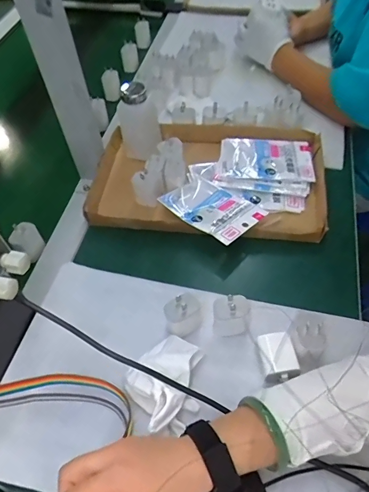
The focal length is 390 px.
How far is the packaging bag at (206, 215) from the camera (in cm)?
58.5
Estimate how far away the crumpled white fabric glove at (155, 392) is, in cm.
43.3
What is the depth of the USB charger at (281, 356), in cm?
44.8
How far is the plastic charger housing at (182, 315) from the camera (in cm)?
47.3
